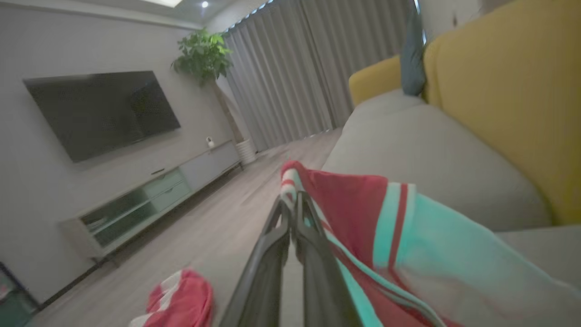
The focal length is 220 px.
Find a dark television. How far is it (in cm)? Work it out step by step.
Position in the image: (105, 110)
Edge pixels: (48, 122), (159, 84)
Size in the image = √((159 - 48)² + (122 - 84)²) = 117 px
Physical size ≈ 119.3 cm
Distance = focal length · physical size / size in the image = 220 · 119.3 / 117 = 224.3 cm
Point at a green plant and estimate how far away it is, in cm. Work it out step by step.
Position in the image: (202, 61)
Edge pixels: (173, 68), (225, 47)
Size in the image = √((225 - 173)² + (68 - 47)²) = 56 px
Physical size ≈ 77.6 cm
Distance = focal length · physical size / size in the image = 220 · 77.6 / 56 = 304.9 cm
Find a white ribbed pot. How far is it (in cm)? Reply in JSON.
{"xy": [247, 152], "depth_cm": 352.7}
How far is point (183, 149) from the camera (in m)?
2.867
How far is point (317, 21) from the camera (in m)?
3.120
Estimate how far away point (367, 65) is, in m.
3.138
